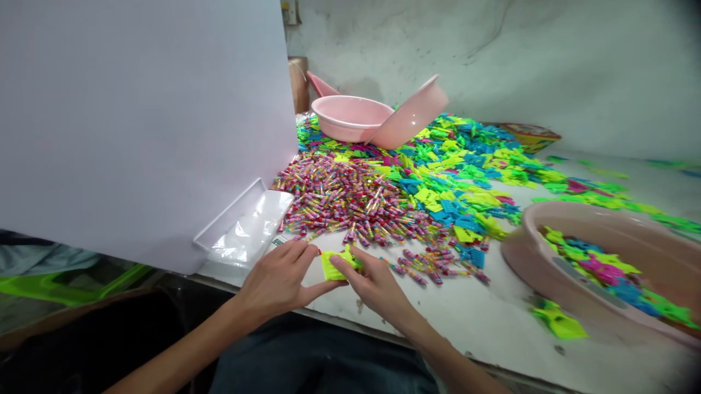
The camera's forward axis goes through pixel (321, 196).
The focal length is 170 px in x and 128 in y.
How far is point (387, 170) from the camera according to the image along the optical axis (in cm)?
53.1

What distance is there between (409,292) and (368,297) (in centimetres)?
20.2

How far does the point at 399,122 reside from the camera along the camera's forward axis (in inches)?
22.40

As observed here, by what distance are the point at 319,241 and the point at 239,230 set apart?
7.37 inches

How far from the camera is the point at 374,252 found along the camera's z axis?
0.401 m

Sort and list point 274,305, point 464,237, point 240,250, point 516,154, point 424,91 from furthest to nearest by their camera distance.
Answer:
point 516,154 > point 424,91 > point 464,237 > point 240,250 > point 274,305

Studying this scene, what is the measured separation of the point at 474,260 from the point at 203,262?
1.922 feet

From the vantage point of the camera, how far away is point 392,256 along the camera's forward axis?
0.396m

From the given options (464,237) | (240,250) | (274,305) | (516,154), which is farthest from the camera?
(516,154)

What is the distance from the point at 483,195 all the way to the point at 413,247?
39.6 centimetres

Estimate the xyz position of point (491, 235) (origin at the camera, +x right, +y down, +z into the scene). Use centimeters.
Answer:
(44.5, 13.7, 45.1)

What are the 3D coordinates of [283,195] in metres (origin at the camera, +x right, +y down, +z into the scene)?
(-0.105, 0.000, 0.476)

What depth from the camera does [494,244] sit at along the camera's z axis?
433mm

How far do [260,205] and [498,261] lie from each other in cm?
59.7

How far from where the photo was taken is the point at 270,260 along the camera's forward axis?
23.4 cm

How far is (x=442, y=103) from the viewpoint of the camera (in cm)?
54.3

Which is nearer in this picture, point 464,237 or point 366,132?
point 464,237

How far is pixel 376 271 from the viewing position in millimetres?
221

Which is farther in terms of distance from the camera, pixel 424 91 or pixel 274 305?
pixel 424 91

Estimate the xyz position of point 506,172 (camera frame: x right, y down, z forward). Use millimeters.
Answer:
(722, -119, 670)

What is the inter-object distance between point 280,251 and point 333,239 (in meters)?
0.207

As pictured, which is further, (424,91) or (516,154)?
(516,154)

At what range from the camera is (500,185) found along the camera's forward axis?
64.4 centimetres
